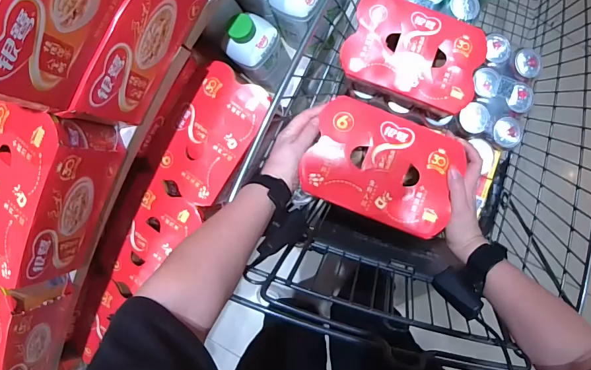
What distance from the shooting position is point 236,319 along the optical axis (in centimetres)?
144.7

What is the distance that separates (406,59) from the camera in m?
0.531

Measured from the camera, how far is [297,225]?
52.4 cm

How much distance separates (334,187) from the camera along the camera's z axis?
0.498m

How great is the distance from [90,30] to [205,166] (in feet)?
1.040

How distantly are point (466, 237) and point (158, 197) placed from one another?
446mm

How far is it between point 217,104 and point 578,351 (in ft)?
1.828

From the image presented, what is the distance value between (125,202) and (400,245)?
1.461 ft

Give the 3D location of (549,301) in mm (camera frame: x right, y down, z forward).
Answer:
(282, 139, 384)

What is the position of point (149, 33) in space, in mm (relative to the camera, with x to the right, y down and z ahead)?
(-146, -142, 358)

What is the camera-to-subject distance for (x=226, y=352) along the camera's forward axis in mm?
1377

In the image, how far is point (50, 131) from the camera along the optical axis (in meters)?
0.322

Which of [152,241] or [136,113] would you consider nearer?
[136,113]

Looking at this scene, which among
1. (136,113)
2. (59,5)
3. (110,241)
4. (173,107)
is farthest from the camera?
(110,241)

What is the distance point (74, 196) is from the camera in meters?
0.377

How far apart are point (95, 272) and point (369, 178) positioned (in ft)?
1.620

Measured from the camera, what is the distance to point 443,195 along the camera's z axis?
19.05 inches

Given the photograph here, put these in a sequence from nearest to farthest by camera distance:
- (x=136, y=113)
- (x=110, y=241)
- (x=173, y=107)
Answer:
(x=136, y=113), (x=173, y=107), (x=110, y=241)

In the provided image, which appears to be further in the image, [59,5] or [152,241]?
[152,241]

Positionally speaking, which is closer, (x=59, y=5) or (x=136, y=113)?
(x=59, y=5)

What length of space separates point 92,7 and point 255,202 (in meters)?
0.257

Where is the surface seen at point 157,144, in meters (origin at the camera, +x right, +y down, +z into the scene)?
(-0.211, -0.058, 0.592)

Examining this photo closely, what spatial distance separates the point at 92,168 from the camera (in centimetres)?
39.0
